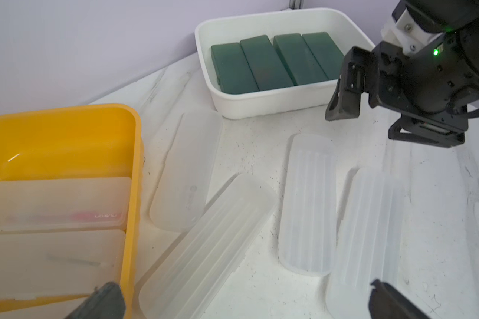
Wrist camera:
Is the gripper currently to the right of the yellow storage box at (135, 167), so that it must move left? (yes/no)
yes
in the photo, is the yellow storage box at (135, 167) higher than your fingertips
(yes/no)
yes
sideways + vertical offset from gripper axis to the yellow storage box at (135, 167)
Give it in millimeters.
154 millimeters left, then 75 millimeters down
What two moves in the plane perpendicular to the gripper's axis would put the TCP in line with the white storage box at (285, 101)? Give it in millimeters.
63 millimeters right, then 36 millimeters down
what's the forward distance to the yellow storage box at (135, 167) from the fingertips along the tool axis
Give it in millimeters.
228 millimeters
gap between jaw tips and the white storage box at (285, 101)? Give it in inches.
15.4 inches
